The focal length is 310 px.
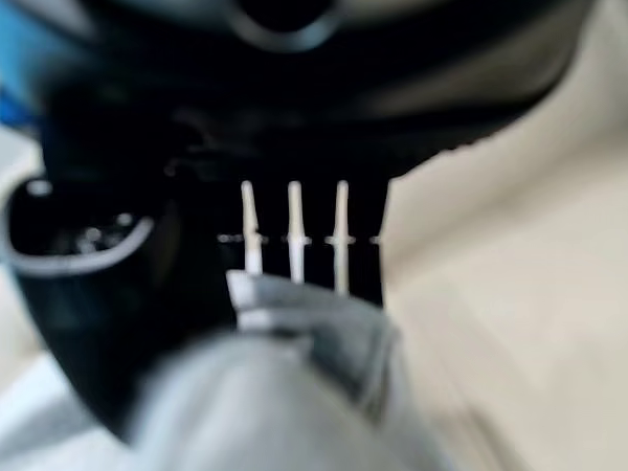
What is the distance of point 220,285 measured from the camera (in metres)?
0.076

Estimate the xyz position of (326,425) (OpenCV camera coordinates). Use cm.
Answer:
(0.3, 4.7, 7.6)

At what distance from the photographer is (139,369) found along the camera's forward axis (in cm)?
6.4

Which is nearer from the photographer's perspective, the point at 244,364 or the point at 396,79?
the point at 396,79

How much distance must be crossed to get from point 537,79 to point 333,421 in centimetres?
8.4

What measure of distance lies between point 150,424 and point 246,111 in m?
0.068

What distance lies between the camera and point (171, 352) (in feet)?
0.223

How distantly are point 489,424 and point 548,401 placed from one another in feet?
0.175

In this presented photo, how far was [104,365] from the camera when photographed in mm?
60

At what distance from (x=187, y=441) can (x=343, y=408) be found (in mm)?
39

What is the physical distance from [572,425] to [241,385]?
0.304m

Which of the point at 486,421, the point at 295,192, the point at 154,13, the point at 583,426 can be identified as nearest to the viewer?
the point at 154,13

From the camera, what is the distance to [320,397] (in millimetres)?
79

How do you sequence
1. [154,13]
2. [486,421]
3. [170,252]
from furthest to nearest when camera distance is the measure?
[486,421] > [170,252] > [154,13]

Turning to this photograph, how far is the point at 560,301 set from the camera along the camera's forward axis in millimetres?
326

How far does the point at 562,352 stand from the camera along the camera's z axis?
290 millimetres

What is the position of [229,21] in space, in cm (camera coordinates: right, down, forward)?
(-1.1, -2.7, 4.1)

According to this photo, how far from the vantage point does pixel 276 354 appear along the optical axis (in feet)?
0.263

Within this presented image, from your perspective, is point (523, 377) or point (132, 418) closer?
point (132, 418)

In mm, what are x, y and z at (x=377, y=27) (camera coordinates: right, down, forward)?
(9, -28, 44)

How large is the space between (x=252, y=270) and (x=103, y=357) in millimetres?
47

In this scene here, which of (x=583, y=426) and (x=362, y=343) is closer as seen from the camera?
(x=362, y=343)

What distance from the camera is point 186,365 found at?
0.233 ft
